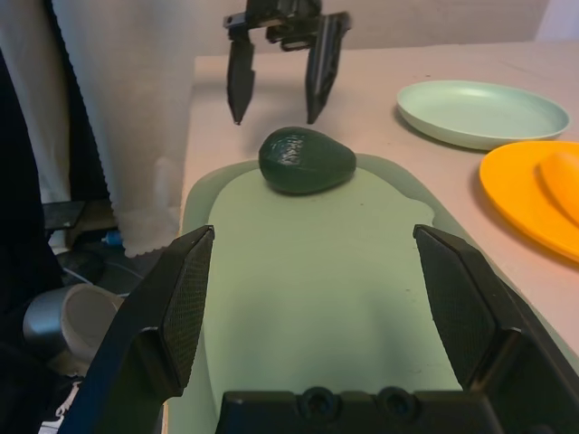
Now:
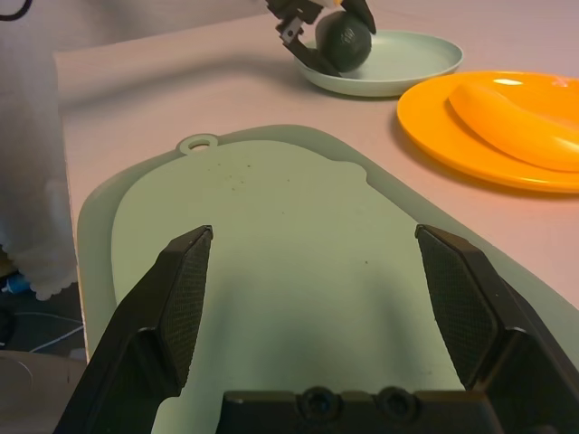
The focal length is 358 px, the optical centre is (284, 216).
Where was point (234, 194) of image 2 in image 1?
[313, 207]
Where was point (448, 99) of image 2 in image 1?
[539, 165]
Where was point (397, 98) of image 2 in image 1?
[486, 152]
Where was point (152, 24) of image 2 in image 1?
hidden
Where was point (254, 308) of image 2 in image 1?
[306, 301]
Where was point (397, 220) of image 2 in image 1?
hidden
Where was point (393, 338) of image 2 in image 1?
[415, 359]
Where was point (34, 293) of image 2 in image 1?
[124, 249]
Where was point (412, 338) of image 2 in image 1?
[432, 364]
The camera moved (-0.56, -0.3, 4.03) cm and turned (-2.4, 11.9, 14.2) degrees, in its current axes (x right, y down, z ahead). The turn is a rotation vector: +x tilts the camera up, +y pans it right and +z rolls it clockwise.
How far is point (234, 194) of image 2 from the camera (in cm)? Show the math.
Match in image 1: (313, 207)
Lens distortion: small
Without the rotation = (313, 207) rotated by (2.4, -11.9, -14.2) degrees = (234, 194)
Parallax in x = 234 - 234 = 0 px, too small to triangulate
Depth by eye: about 25.8 cm
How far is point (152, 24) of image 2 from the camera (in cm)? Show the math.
Match in image 1: hidden, so can't triangulate
Depth by eye: about 76.1 cm
